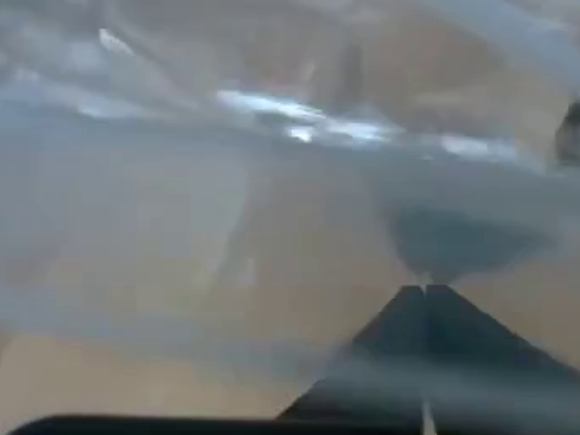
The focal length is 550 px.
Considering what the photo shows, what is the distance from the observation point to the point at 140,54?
23.7 centimetres

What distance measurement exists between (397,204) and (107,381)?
0.387 feet

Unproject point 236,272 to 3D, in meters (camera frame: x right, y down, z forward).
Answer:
(-0.019, 0.020, 0.206)

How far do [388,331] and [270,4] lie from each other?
0.185 meters

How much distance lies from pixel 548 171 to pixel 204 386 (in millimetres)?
141

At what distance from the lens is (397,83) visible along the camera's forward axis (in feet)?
0.693

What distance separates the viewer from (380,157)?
0.667 feet

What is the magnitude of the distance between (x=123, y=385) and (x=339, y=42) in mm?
151

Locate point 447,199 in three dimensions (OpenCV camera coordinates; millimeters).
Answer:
(58, -7, 195)

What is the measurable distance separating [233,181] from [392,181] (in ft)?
0.204

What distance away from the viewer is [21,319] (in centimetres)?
21.2

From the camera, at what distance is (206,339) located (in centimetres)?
19.8

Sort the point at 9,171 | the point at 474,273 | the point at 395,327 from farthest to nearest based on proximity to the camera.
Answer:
the point at 9,171 → the point at 474,273 → the point at 395,327

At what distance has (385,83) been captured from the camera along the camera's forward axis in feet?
0.697

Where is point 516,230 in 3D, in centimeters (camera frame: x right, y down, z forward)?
(8.2, 0.5, 18.8)

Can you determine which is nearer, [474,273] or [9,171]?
[474,273]

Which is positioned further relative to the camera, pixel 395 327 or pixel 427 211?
pixel 427 211

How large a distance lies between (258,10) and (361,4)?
0.142 ft

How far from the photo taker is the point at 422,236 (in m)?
0.195

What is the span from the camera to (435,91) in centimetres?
20.6

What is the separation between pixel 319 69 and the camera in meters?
0.219

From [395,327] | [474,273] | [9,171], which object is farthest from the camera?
[9,171]
